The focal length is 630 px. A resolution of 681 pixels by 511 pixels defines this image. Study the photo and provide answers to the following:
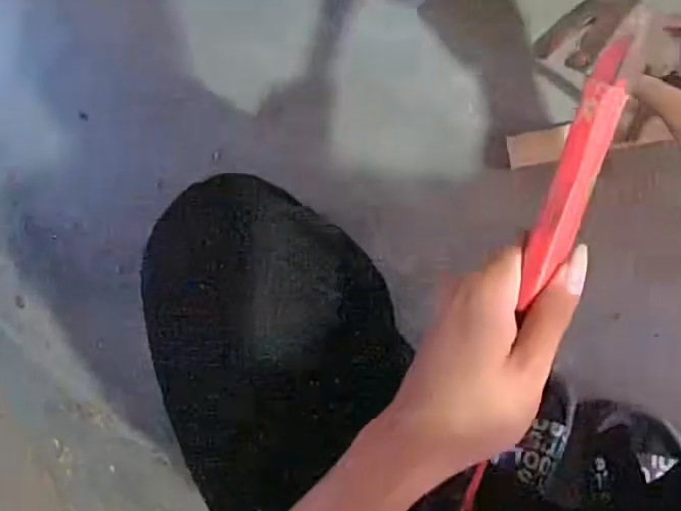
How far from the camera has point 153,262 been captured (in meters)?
0.414

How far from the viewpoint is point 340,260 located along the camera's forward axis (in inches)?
16.66

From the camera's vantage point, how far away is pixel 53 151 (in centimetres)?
94.1

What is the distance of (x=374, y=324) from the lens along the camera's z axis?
422 mm

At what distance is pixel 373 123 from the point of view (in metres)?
0.719

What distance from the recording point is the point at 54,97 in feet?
3.059

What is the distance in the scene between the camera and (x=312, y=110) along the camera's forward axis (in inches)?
29.69

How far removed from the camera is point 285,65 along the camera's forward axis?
2.480ft

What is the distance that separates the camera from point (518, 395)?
0.274m
